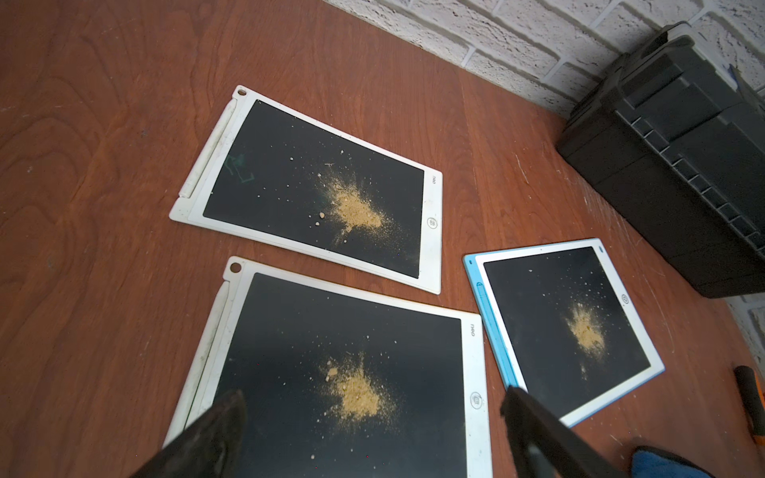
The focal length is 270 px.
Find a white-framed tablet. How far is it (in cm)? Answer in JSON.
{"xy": [288, 185], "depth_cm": 26.2}
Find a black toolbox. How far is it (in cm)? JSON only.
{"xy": [662, 138], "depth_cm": 38.7}
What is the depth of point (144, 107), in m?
0.240
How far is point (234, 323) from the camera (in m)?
0.203
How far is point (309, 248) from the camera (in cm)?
24.7
